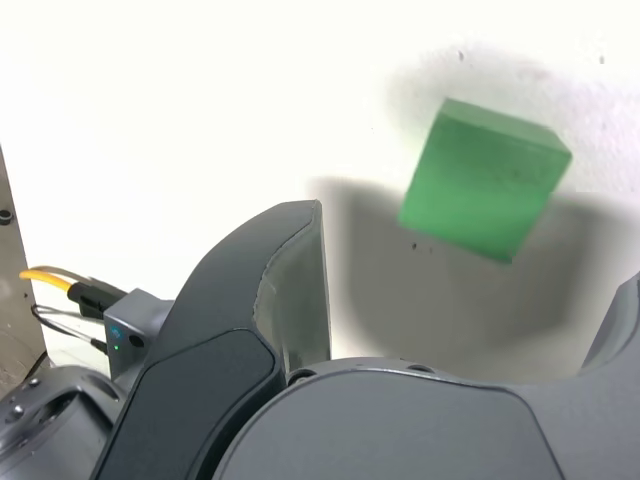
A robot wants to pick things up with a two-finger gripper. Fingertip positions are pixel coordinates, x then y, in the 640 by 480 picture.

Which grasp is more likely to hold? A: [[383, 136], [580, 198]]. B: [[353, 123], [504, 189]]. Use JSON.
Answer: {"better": "A", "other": "finger_hits_object"}

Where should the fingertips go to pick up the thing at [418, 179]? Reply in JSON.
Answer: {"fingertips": [[397, 140], [560, 198]]}

